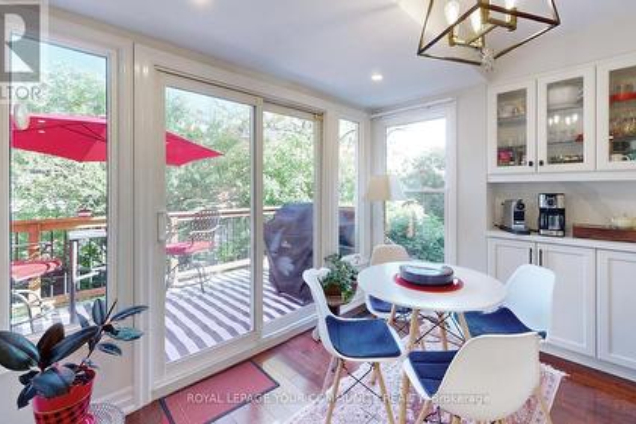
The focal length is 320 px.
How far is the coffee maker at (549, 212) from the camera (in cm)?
263.1
